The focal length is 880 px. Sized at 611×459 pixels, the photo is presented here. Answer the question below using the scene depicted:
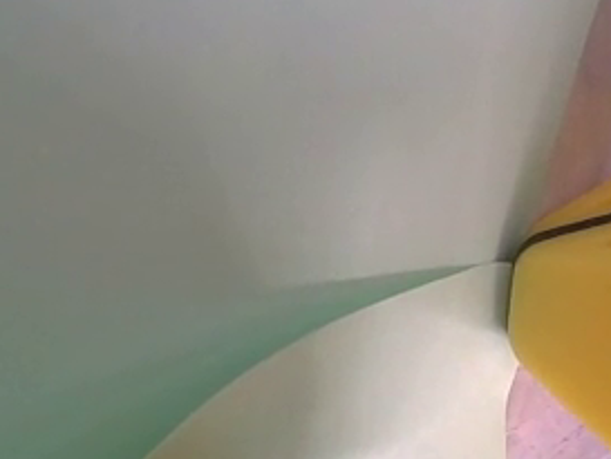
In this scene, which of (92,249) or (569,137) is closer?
(92,249)

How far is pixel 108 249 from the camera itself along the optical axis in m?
0.067

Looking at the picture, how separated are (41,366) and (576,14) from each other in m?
0.069

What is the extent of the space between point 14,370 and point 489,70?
0.055 meters

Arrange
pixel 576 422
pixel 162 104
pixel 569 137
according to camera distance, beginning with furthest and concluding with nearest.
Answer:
1. pixel 576 422
2. pixel 569 137
3. pixel 162 104

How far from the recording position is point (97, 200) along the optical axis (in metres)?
0.065

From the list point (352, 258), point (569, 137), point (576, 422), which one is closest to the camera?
point (352, 258)

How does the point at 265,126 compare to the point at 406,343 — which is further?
the point at 406,343

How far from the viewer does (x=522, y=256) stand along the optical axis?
0.106 meters

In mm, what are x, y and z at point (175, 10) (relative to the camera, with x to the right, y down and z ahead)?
(-9, -16, 63)

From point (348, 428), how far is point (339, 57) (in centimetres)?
4.3

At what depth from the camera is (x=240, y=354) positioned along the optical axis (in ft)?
0.268

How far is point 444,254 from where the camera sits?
0.099 m

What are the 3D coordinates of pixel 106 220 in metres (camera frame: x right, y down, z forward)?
(-0.015, -0.001, 0.066)

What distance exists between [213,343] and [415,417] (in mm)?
39

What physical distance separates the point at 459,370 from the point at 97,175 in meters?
0.062

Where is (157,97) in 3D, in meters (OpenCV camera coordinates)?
(-0.011, -0.010, 0.065)

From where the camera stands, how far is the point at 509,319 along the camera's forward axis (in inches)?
4.32

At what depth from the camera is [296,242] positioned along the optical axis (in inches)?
3.19

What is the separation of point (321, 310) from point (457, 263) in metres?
0.022

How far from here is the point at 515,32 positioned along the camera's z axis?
92 mm

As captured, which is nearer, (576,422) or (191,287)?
(191,287)

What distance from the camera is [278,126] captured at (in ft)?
0.243
